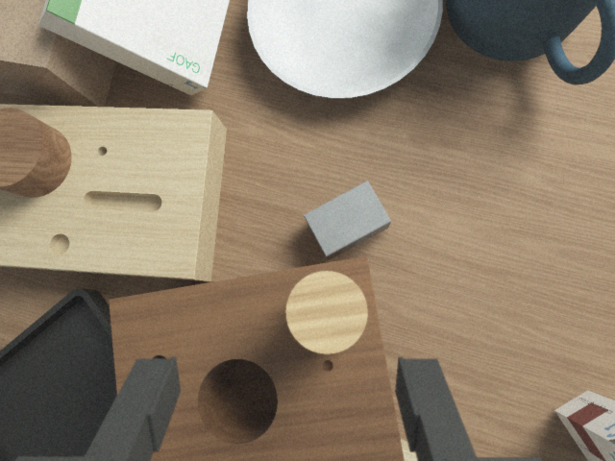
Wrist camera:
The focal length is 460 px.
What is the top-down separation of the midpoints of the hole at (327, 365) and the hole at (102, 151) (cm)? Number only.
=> 19.7
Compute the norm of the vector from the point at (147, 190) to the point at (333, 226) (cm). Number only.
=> 12.1
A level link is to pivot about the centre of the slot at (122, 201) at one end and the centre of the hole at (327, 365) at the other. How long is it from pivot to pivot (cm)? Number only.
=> 16.4
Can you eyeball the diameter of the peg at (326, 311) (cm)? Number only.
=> 3.1
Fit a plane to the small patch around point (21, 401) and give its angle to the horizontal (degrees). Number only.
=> 0
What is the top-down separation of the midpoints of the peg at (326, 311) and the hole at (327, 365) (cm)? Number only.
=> 2.8
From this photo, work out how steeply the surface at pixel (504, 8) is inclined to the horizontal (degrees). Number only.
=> 89
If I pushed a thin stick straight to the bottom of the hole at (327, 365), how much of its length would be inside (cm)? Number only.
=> 0.3
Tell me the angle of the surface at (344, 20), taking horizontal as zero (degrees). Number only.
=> 0
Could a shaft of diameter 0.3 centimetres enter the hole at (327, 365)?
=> yes
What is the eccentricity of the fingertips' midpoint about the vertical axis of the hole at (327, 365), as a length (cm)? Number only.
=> 1.2
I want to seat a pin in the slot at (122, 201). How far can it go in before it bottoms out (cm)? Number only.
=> 0.9
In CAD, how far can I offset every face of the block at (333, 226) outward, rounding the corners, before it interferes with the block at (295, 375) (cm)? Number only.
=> 0.8
